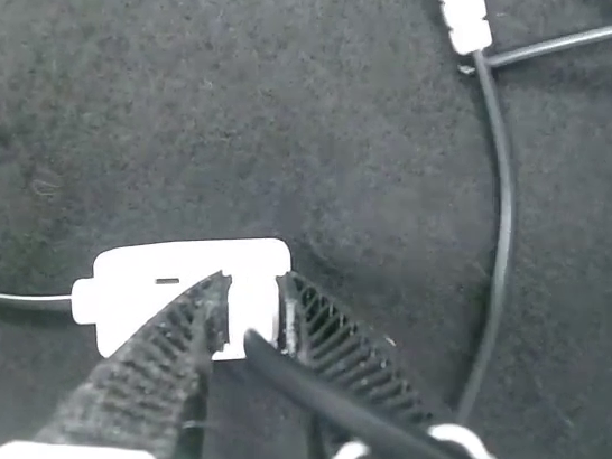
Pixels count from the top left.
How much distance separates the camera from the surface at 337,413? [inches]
3.3 in
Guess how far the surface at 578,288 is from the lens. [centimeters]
14.6 cm
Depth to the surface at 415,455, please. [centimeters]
7.4 cm
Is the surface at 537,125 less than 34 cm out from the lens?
yes
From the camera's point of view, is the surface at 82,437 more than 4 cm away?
yes
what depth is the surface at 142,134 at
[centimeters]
14.1 cm
